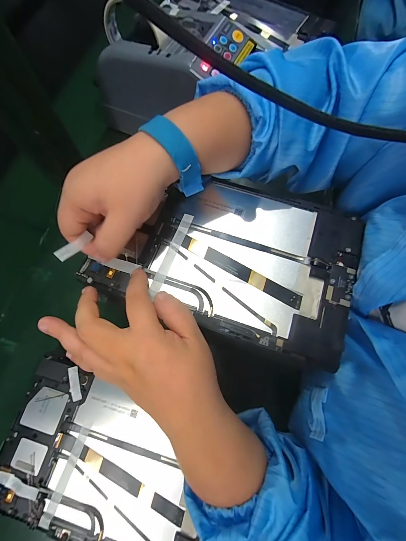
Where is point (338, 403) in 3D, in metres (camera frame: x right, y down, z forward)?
(0.107, 0.105, 0.202)

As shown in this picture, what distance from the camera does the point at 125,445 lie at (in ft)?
0.85

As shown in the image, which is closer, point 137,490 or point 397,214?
point 397,214

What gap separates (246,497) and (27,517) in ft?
0.72

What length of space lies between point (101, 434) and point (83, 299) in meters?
0.16

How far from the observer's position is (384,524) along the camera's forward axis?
151mm

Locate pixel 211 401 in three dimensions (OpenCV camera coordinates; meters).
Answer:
(0.006, 0.095, 0.183)

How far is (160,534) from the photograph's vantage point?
0.24 meters

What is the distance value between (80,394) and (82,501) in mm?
96

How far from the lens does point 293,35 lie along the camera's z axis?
382 millimetres

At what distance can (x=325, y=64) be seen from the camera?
0.22m

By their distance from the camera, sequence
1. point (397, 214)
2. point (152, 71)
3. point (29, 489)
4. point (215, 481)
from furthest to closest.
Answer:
point (152, 71), point (29, 489), point (397, 214), point (215, 481)

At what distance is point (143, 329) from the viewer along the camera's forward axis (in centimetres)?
18.5

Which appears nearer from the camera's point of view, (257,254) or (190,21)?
(257,254)

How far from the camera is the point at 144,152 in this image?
0.18 m

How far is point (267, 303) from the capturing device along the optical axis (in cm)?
22.2

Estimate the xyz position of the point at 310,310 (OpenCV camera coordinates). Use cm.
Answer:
(9.1, 3.5, 21.9)

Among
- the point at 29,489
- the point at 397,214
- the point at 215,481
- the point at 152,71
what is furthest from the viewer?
the point at 152,71

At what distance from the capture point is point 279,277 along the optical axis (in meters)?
0.23

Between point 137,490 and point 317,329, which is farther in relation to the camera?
point 137,490

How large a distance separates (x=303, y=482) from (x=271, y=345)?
11.0 cm

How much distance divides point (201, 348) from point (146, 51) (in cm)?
34.0
